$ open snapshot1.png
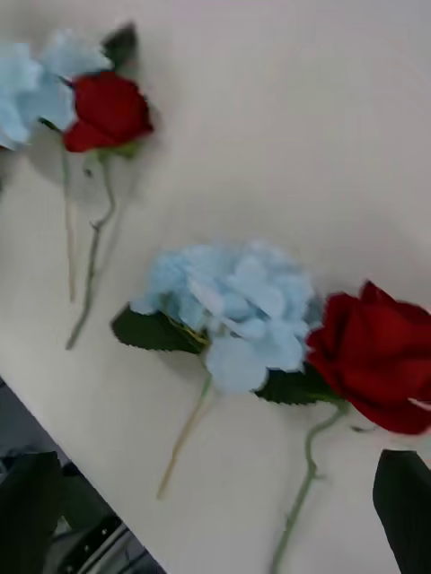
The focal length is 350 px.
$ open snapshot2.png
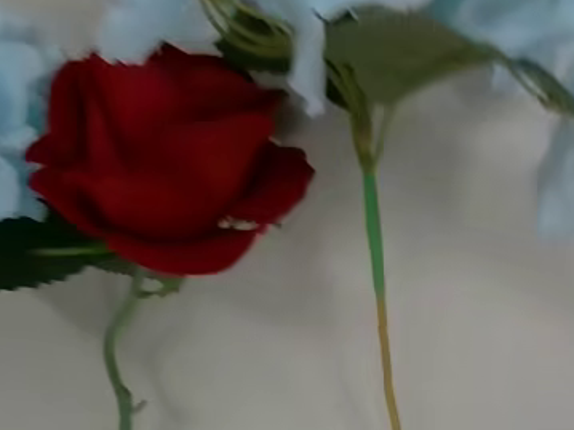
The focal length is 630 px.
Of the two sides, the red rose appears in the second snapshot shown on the left.
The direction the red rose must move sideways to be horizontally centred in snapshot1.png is left.
